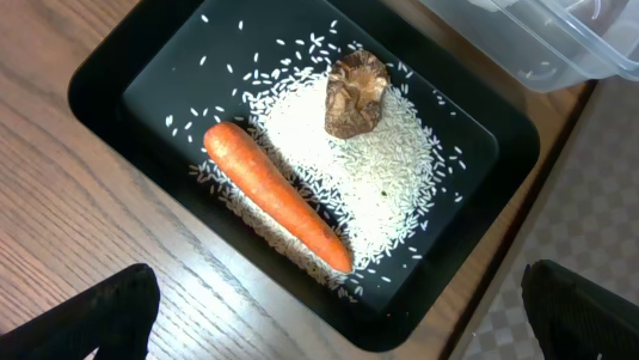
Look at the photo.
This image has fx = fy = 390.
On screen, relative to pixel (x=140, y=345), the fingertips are higher.
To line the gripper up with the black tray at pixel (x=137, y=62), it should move 14.8 cm left and 0.3 cm up.
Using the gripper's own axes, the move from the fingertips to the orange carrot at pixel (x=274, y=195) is 4.5 cm left, 7.2 cm down and 14.7 cm forward.
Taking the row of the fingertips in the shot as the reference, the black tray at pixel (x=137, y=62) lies above it.
